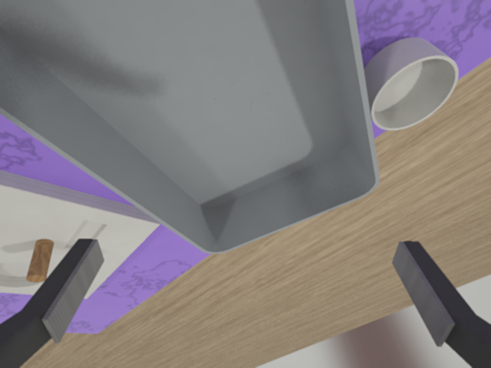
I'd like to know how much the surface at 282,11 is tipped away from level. roughly 0 degrees
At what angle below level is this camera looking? roughly 39 degrees
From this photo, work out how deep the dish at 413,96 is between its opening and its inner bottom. roughly 0.017 m
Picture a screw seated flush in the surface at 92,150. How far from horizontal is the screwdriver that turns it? roughly 0 degrees
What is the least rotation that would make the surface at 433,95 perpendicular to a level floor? roughly 2 degrees
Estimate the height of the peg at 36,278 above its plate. roughly 0.030 m
